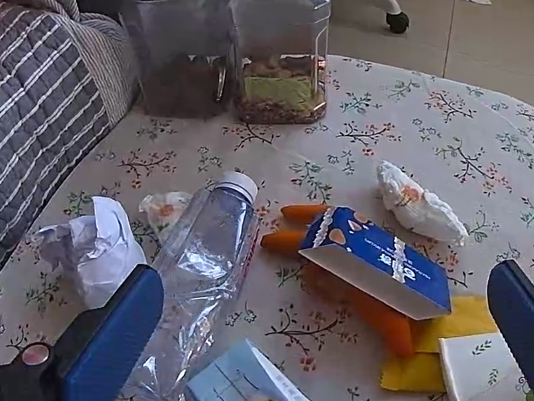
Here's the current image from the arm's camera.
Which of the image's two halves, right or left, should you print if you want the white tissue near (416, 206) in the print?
Right
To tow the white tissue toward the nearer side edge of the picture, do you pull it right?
Yes
